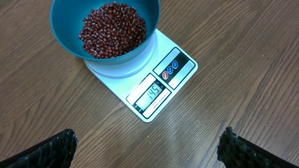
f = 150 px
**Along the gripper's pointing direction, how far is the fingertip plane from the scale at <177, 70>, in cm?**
20.2

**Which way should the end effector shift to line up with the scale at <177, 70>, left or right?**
right

